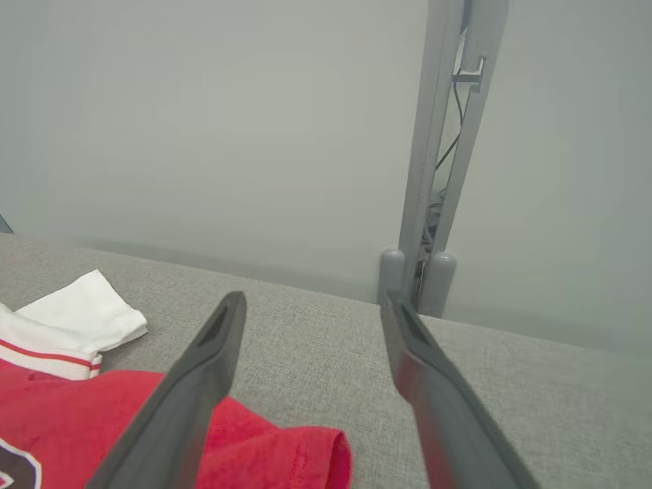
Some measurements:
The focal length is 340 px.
Query: Range to pixel <585, 226>, in mm?
Result: 411 millimeters.
Query: Say how far pixel <24, 78> is from pixel <436, 121>. (Unit: mm)
Result: 616 millimeters.
Query: Am I right that pixel <591, 206> is closer to the camera than pixel <24, 78>, or not? (yes/no)
Result: Yes.
Query: Estimate depth: pixel <343, 77>. (Unit: mm)
Result: 395 millimeters.
Query: Let me know whether pixel <527, 419> is farther from the camera than 100 millimeters. (yes/no)
Result: Yes.
